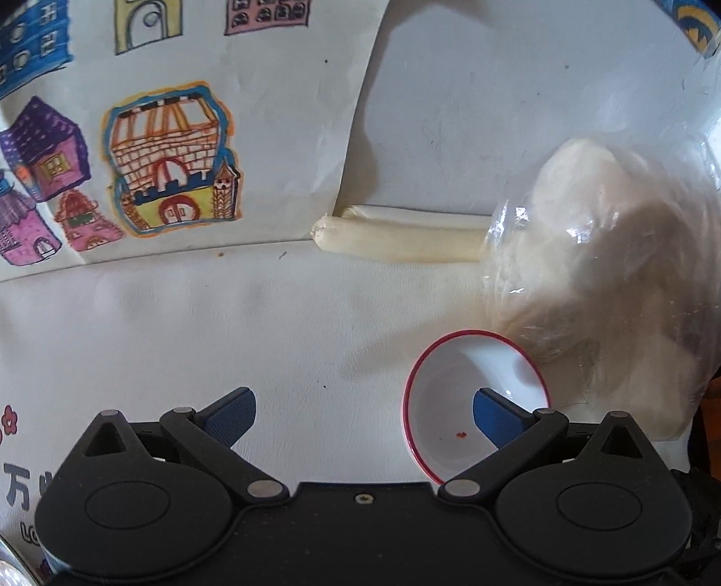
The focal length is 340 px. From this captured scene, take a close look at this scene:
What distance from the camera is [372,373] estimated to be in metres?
0.195

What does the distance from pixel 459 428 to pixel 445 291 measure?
0.092 metres

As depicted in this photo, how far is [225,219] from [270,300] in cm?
5.9

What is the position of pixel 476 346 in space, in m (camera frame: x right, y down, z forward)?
(0.063, 0.020, 0.181)

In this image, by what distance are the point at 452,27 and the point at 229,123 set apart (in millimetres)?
117

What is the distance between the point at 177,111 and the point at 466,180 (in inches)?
7.16

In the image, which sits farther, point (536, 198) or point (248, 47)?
point (536, 198)

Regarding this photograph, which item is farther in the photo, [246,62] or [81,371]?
[81,371]

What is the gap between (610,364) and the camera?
0.559 feet

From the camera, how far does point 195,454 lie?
6.6 centimetres

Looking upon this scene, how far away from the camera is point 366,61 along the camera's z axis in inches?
4.87

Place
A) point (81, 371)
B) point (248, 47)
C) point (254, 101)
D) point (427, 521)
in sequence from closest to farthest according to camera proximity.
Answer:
point (427, 521) → point (248, 47) → point (254, 101) → point (81, 371)

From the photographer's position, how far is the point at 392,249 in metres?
0.215

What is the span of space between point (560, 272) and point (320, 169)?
141mm

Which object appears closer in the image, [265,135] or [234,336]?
[265,135]

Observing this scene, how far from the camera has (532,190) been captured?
0.496 feet

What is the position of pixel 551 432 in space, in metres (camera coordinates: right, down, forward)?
(0.051, 0.033, 0.077)

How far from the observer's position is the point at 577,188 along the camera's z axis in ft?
0.405

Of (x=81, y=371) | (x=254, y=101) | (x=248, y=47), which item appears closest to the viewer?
(x=248, y=47)

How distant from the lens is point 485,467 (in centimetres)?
6.5

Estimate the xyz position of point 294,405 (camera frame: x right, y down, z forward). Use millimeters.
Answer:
(-39, 53, 179)

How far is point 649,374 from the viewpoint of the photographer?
0.144 metres

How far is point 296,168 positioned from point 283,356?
0.353 feet
